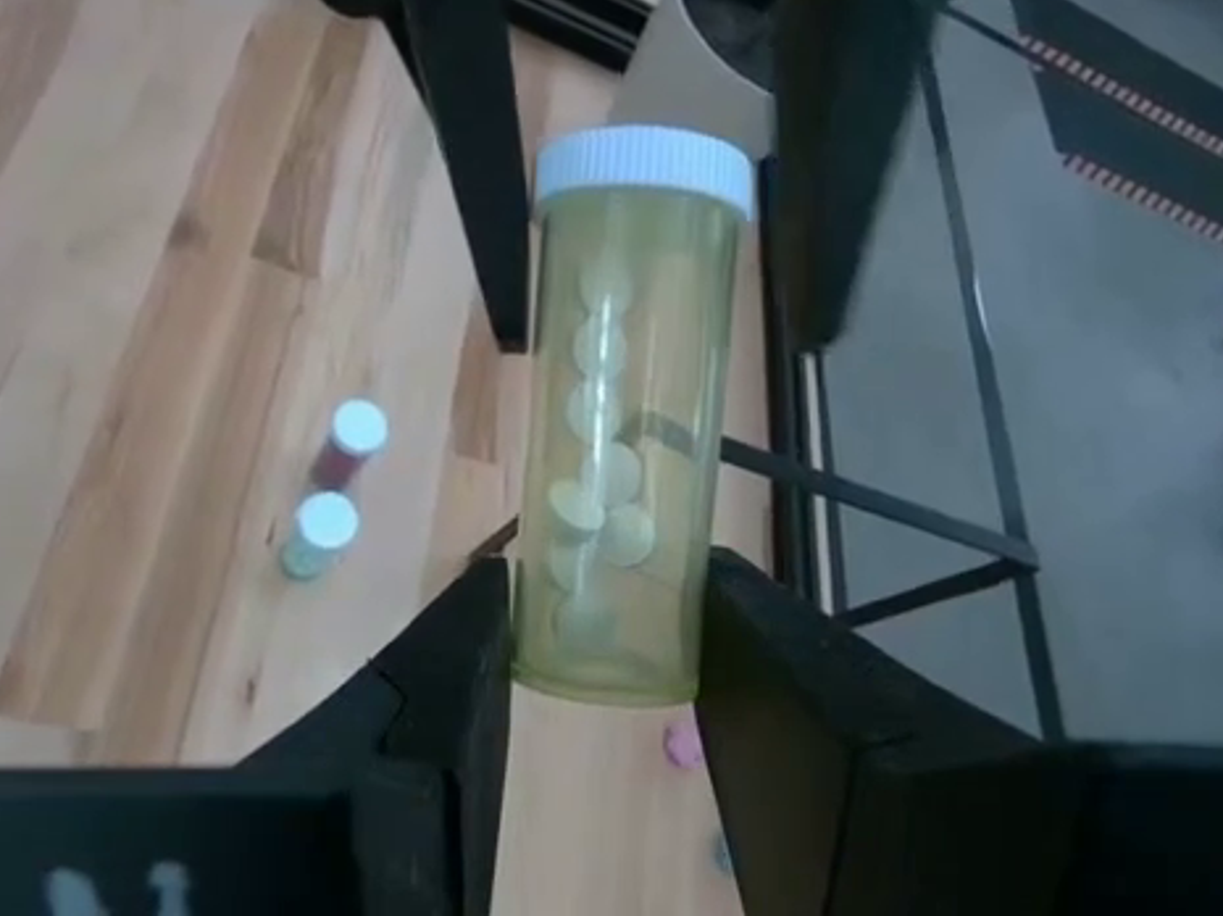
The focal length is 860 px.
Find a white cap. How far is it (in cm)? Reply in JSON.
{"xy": [640, 164], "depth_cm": 9.5}
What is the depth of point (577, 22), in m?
0.661
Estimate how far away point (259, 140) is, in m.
0.518
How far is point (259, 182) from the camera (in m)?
0.505
